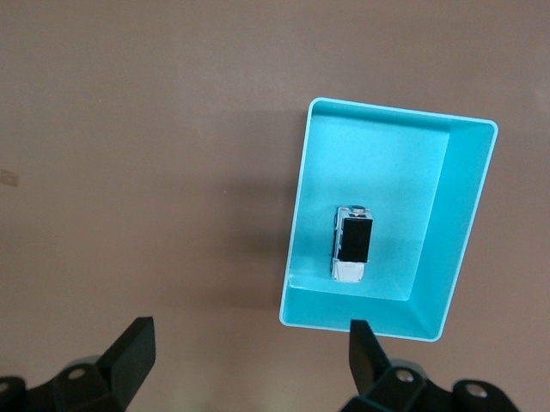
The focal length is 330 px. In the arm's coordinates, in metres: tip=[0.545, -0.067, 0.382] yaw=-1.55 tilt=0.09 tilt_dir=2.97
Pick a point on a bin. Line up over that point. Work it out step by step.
Bin: pixel (468, 215)
Where the gripper would land: (272, 195)
Error right in the image ≈ 0.267 m
Error up in the image ≈ -0.014 m
Image right, in the arm's axes = (cos(yaw), sin(yaw)) = (cos(-1.55), sin(-1.55)) = (0.021, -1.000)
Image up, in the arm's axes = (-sin(yaw), cos(yaw)) = (1.000, 0.021)
Move = error right * image right + error up * image up = 0.267 * (0.021, -1.000) + (-0.014) * (1.000, 0.021) = (-0.008, -0.267) m
Goal = tip + move = (0.545, -0.067) + (-0.008, -0.267) = (0.537, -0.334) m
Distance to move = sqrt((-0.008)^2 + (-0.267)^2) = 0.267 m
Already lined up (within 0.02 m)? 0.267 >= 0.02, so no
